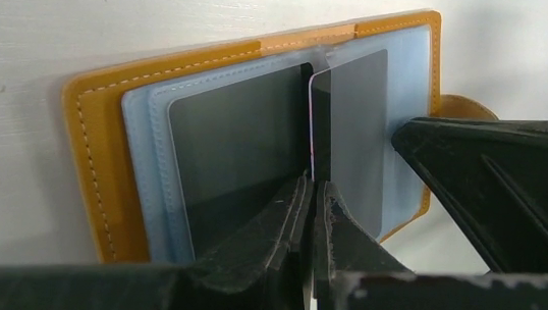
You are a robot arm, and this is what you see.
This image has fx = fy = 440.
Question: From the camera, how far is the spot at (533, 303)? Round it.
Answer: 1 inch.

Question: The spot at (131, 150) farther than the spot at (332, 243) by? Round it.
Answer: 1 inch.

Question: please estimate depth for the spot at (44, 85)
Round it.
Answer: 4 inches.

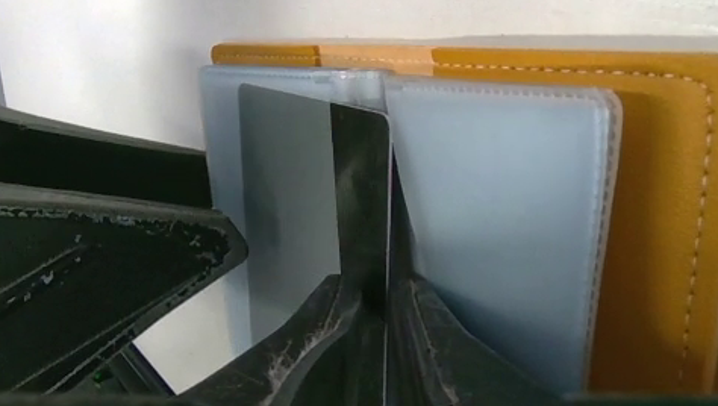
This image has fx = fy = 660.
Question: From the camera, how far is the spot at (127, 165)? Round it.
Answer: 8 inches.

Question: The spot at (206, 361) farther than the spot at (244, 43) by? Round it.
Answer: 3 inches.

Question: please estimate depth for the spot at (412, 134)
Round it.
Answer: 5 inches.

